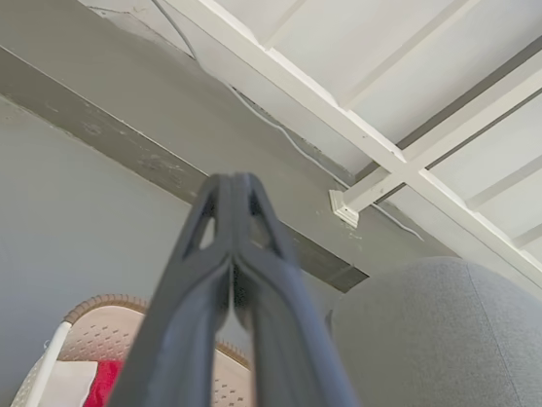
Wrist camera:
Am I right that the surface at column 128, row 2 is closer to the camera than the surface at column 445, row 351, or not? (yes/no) No.
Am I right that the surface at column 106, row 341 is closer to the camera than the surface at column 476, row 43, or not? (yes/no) Yes.
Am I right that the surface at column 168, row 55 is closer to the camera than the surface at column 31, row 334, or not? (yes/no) No.
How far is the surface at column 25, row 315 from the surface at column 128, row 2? Roughly 25.3 in.
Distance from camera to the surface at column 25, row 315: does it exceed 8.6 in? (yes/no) Yes.
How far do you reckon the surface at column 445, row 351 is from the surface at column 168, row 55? Roughly 27.6 in.
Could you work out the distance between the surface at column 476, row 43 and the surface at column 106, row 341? Roughly 38.5 in.
